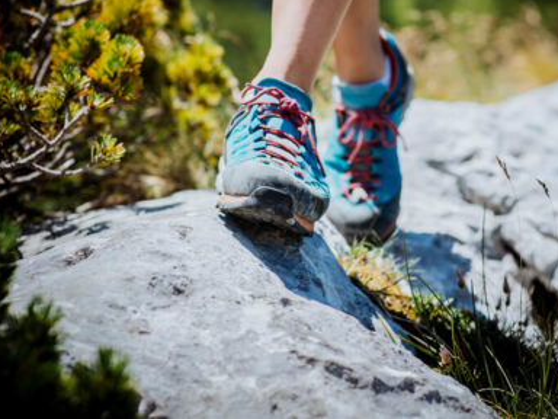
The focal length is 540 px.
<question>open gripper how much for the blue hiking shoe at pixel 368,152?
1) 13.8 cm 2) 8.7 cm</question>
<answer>2</answer>
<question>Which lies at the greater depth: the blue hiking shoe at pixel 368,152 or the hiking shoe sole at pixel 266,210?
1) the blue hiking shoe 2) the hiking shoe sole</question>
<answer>1</answer>
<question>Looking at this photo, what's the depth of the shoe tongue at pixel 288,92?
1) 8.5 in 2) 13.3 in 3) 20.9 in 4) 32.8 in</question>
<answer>3</answer>
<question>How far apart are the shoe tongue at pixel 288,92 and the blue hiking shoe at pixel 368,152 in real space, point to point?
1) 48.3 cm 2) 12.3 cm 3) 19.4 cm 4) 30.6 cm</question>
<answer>3</answer>
